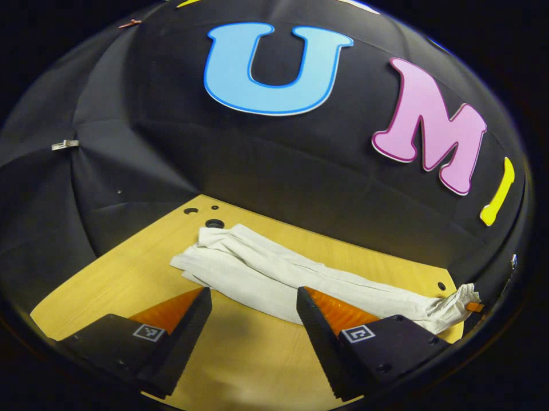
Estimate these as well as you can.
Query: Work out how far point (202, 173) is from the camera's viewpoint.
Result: 504 mm
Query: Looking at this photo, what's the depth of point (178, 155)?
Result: 473 mm
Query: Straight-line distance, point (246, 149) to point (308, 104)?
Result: 190 mm
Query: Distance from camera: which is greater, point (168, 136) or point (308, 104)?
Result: Point (168, 136)
